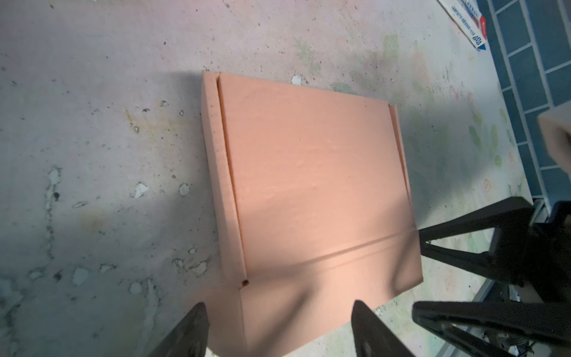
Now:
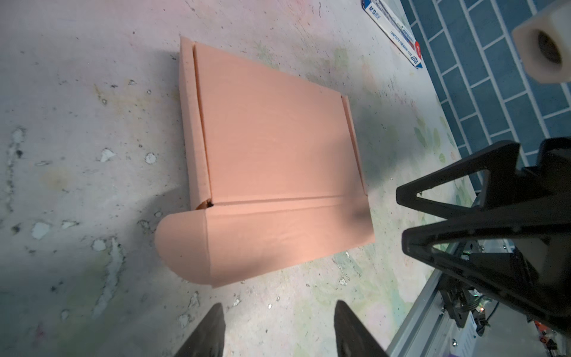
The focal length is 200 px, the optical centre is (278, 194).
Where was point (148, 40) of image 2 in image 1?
[180, 51]
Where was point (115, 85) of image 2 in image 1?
[147, 108]
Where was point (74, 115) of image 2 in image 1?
[107, 147]
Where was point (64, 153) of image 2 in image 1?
[99, 191]
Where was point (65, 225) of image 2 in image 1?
[103, 269]
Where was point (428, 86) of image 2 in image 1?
[490, 72]
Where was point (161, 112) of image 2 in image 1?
[194, 136]
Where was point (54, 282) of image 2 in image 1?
[95, 328]
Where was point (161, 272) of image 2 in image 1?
hidden
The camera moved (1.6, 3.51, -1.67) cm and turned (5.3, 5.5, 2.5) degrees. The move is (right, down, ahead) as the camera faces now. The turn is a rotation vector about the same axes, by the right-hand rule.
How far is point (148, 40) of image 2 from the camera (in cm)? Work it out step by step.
Match in image 1: (180, 51)
Lens distortion: small, but non-square pixels can throw off triangulation
Depth ≈ 15.5 cm
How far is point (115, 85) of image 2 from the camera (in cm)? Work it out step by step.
Match in image 1: (147, 108)
Lens distortion: small, but non-square pixels can throw off triangulation
Depth ≈ 13.7 cm
